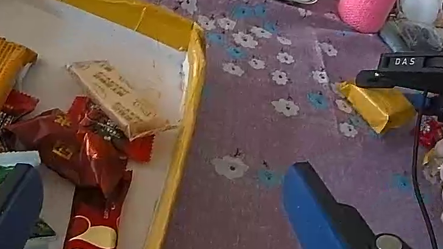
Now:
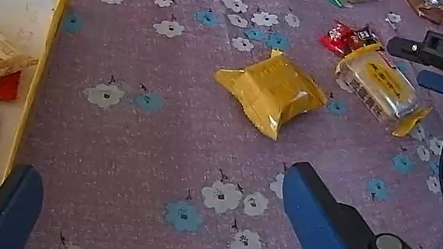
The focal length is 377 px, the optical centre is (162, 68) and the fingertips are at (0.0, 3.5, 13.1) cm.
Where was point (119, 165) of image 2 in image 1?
[242, 237]
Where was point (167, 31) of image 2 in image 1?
[285, 110]
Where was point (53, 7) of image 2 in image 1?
[185, 72]
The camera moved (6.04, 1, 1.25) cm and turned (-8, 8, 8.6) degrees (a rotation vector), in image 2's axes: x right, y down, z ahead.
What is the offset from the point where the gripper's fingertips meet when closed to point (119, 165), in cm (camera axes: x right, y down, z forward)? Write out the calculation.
Same point in image 1: (242, 237)
Lens distortion: too large to triangulate
Depth ≈ 22.9 cm
Right of the camera ≈ -2.7 cm
Down from the camera ≈ 6.1 cm
Offset = (right, down, depth) - fingertips = (-2.7, 6.1, 22.9) - (0.0, 3.5, 13.1) = (-2.7, 2.6, 9.8) cm
Would the fingertips close on that exact spot? no
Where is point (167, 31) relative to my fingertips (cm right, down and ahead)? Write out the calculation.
Same point in image 1: (285, 110)
Lens distortion: too large to triangulate
Depth ≈ 32.7 cm
Right of the camera = (x - centre x) · depth / focal length = (167 - 162) · 32.7 / 377 = 0.4 cm
Down from the camera = (y - centre y) · depth / focal length = (31 - 68) · 32.7 / 377 = -3.2 cm
Offset = (right, down, depth) - fingertips = (0.4, -3.2, 32.7) - (0.0, 3.5, 13.1) = (0.4, -6.7, 19.6) cm
Would the fingertips close on that exact spot? no
